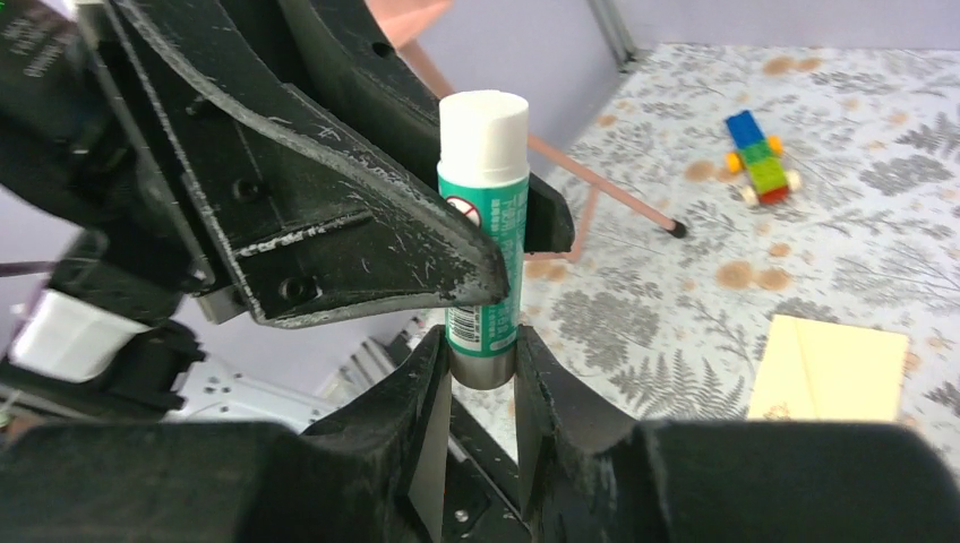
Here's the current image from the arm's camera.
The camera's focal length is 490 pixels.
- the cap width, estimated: 1.7 centimeters
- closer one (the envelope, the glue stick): the glue stick
